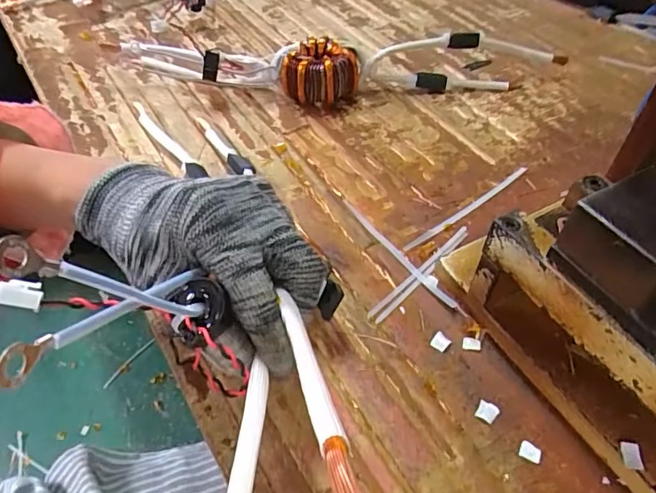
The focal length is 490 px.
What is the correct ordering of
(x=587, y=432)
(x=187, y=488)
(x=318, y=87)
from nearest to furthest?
(x=587, y=432)
(x=187, y=488)
(x=318, y=87)

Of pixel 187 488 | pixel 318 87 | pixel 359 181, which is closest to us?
pixel 187 488

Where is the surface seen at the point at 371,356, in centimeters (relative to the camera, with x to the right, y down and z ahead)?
(2.8, 7.2, 31.7)

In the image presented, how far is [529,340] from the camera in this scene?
12.23 inches

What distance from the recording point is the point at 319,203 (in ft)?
1.351

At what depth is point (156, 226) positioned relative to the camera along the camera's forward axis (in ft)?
0.700

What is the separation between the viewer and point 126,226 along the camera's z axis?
22.4cm

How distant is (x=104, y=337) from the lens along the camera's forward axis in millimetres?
1062

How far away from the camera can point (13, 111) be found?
271mm

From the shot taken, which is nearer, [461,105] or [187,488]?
[187,488]

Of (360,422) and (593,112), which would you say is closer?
(360,422)

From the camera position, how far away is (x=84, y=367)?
105.4cm

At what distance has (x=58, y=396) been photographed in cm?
101.9

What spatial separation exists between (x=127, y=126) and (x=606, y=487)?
472 millimetres

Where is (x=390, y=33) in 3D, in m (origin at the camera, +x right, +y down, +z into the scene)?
(0.075, -0.258, 0.593)

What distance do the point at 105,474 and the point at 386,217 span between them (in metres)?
0.301

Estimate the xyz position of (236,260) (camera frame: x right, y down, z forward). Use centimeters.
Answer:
(-3.8, 0.6, 20.4)

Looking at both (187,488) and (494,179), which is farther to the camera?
(494,179)

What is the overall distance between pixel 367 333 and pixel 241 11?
19.36 inches

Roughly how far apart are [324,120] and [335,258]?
17.2 cm

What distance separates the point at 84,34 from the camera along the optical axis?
57.8 cm

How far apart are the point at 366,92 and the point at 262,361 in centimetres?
36.7

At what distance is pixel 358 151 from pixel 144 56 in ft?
0.853
